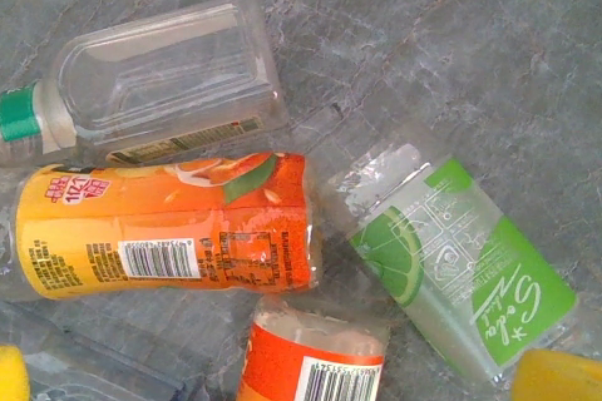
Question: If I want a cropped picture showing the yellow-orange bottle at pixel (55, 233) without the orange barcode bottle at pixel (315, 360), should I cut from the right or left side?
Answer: right

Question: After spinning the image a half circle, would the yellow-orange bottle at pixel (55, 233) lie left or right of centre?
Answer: right

